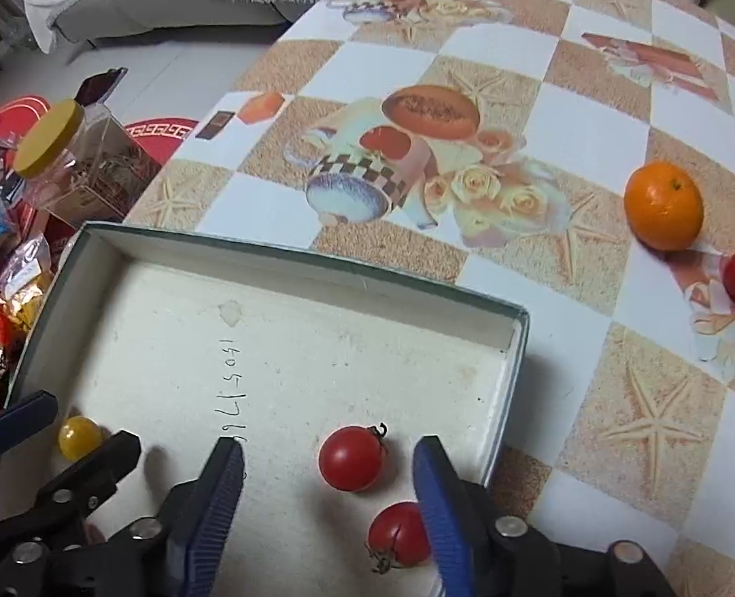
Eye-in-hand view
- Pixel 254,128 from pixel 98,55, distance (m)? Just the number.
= 2.397
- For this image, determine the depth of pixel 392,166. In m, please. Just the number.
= 0.199
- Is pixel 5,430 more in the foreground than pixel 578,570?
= no
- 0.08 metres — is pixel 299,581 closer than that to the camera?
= no
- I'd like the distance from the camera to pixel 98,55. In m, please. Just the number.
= 1.690
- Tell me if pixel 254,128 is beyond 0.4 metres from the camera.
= no
